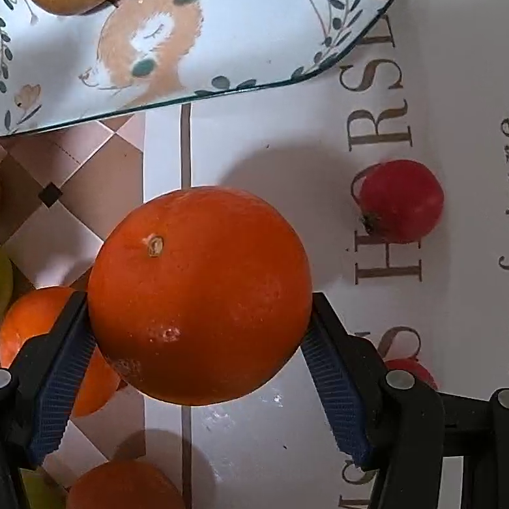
<question>So between the small red fruit at pixel 399,200 and the large orange at pixel 200,294, which one is the smaller item in reality?
1. the large orange
2. the small red fruit</question>
<answer>2</answer>
<question>Which way must the large orange at pixel 200,294 move to reach the small red fruit at pixel 399,200, left or right?
1. right
2. left</question>
<answer>1</answer>
<question>From the camera's view, does the floral plate at pixel 265,27 sit to the right or to the left of the small red fruit at pixel 399,200?
1. right
2. left</question>
<answer>2</answer>
<question>The small red fruit at pixel 399,200 doesn't move. Which direction in the frame, up or down, does the large orange at pixel 200,294 have to travel to reach it?
1. down
2. up</question>
<answer>2</answer>
<question>Moving the floral plate at pixel 265,27 toward the large orange at pixel 200,294: up or down, as seen in the picture?
1. up
2. down</question>
<answer>2</answer>
<question>compared to the large orange at pixel 200,294, is the floral plate at pixel 265,27 farther from or closer to the camera?
1. closer
2. farther</question>
<answer>2</answer>
<question>To get the large orange at pixel 200,294 over to the small red fruit at pixel 399,200, would it have to move closer to the camera or farther from the camera?
1. farther
2. closer</question>
<answer>1</answer>
